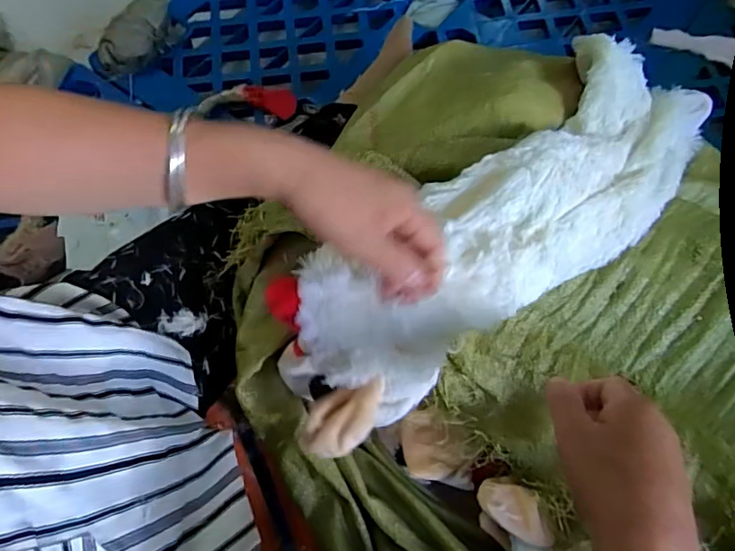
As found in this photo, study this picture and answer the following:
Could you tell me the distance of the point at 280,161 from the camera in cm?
33.6

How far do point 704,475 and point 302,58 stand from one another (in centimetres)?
106.9

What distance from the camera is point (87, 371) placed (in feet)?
1.352

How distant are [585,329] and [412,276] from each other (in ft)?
0.853

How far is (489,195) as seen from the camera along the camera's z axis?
0.445 m

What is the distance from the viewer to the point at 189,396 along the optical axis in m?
0.511

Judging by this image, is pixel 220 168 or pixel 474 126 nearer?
pixel 220 168

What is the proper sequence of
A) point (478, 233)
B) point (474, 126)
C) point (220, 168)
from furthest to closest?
point (474, 126) → point (478, 233) → point (220, 168)

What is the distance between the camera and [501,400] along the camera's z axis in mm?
522

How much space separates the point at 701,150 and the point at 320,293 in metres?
0.494

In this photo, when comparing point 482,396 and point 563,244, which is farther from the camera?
point 482,396

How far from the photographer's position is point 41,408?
1.008ft

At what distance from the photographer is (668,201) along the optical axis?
55.9 centimetres

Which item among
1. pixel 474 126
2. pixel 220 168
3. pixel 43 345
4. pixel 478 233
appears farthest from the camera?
pixel 474 126

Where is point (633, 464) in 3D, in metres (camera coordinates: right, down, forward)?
(0.142, 0.101, 0.285)

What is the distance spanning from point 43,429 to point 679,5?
1.462 meters

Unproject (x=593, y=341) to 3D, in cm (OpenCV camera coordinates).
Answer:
(22.7, 6.6, 53.6)

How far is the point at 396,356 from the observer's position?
456 mm

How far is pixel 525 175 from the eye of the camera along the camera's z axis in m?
0.447

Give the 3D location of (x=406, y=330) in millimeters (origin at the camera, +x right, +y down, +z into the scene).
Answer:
(31, 43, 420)

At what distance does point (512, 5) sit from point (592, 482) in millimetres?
1227

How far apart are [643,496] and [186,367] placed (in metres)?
0.387
